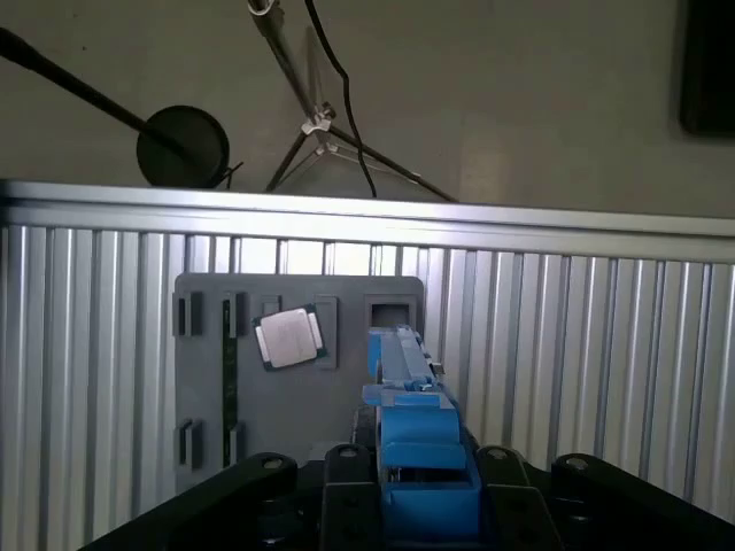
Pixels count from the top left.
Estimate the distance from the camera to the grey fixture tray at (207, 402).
Its depth is about 372 mm.
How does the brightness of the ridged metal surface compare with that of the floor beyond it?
The ridged metal has bright, shiny reflections, while the floor beyond it is dimmer.
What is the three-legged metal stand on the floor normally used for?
It is normally used to hold equipment, such as a light or a camera, steadily upright.
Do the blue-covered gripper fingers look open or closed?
They look closed
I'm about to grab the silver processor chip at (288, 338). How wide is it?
About 50 mm.
